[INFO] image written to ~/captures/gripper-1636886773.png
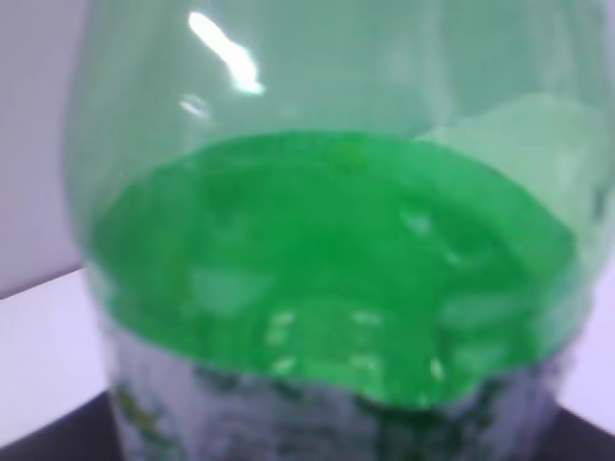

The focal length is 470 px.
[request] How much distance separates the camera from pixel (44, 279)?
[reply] approx. 270 millimetres
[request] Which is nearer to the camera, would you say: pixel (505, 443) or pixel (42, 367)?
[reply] pixel (505, 443)
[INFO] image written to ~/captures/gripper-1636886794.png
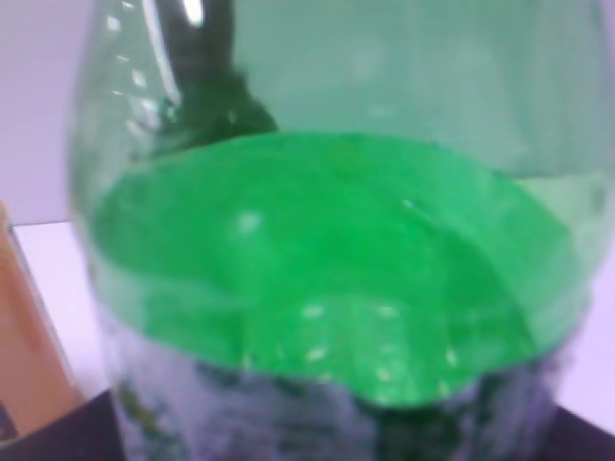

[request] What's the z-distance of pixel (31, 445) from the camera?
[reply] approx. 64 millimetres
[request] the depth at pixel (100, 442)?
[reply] approx. 64 millimetres
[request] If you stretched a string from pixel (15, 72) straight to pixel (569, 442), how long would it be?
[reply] approx. 430 millimetres
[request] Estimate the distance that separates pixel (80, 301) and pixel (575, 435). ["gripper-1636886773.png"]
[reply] approx. 240 millimetres
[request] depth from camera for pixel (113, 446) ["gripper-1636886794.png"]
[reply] approx. 64 millimetres
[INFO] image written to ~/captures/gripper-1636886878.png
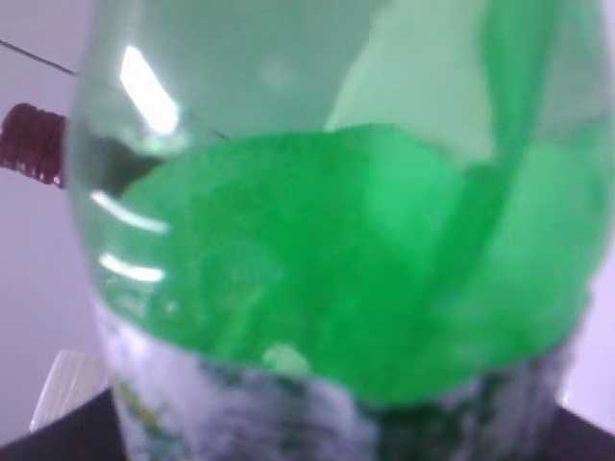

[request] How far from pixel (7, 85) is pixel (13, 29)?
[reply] approx. 46 millimetres
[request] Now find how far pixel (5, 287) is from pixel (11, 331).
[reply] approx. 47 millimetres
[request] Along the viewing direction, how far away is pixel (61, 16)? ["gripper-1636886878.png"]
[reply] approx. 386 millimetres
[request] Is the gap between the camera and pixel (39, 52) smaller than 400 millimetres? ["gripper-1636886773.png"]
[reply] yes
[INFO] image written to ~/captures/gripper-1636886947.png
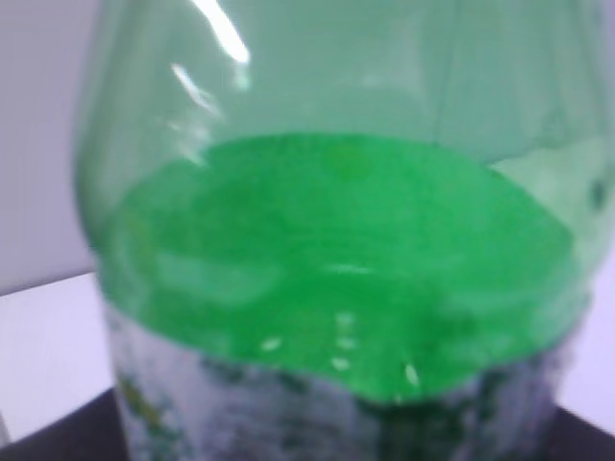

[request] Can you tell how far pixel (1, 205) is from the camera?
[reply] approx. 281 millimetres
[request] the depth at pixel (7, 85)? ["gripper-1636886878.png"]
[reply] approx. 391 millimetres
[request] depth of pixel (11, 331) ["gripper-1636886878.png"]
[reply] approx. 472 millimetres
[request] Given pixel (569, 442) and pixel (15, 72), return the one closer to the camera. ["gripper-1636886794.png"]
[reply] pixel (569, 442)
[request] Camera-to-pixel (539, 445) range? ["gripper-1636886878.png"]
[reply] approx. 65 millimetres
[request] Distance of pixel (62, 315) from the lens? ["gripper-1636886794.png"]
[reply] approx. 301 millimetres
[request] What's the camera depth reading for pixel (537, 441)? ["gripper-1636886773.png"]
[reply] approx. 65 millimetres
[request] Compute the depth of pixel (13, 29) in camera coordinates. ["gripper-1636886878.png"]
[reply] approx. 384 millimetres
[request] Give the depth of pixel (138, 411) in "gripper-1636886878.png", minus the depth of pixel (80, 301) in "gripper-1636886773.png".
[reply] -174 millimetres
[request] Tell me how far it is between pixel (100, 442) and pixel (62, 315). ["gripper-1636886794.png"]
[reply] approx. 271 millimetres
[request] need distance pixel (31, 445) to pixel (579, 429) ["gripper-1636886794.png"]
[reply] approx. 77 millimetres
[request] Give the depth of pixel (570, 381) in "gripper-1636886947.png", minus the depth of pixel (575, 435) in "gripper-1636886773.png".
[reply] 186 millimetres
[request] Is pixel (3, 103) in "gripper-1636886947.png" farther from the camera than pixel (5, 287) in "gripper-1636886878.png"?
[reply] no
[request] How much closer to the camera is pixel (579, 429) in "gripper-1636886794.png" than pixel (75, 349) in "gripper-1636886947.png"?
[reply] 161 millimetres
